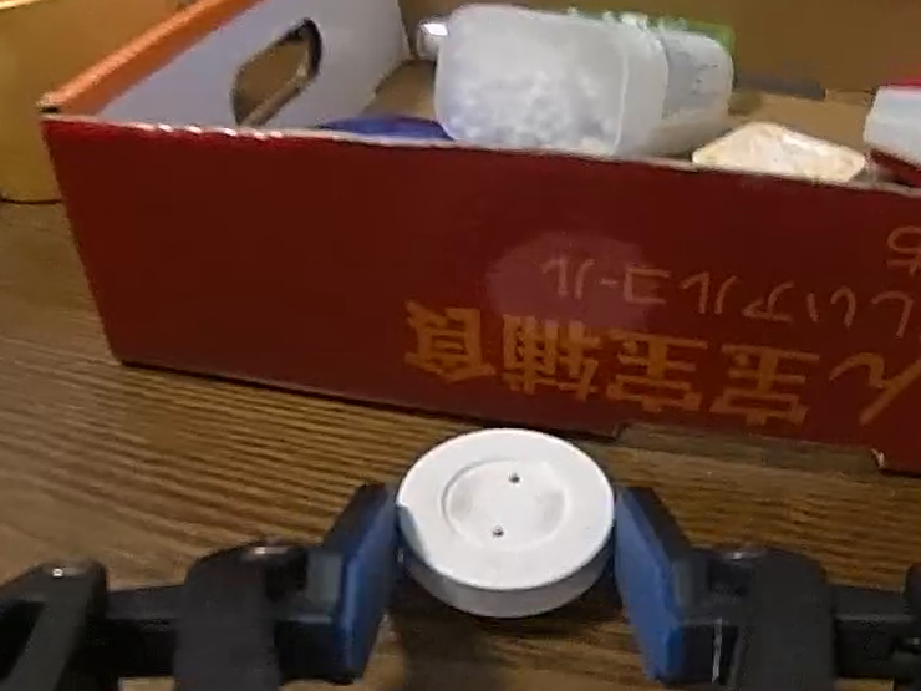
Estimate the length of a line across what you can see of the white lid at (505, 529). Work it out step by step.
Actual size ≈ 3.2 cm
Edges: (505, 428), (505, 616)
Size in the image = 616 - 428 = 188 px
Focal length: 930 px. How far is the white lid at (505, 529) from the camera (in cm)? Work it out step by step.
Distance = focal length · actual size / size in the image = 930 · 3.2 / 188 = 15.8 cm
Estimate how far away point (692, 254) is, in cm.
16.5
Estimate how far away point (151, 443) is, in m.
0.202
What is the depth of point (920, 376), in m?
0.169
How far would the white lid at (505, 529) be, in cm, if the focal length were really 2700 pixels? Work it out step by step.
Distance = focal length · actual size / size in the image = 2700 · 3.2 / 188 = 46.0 cm
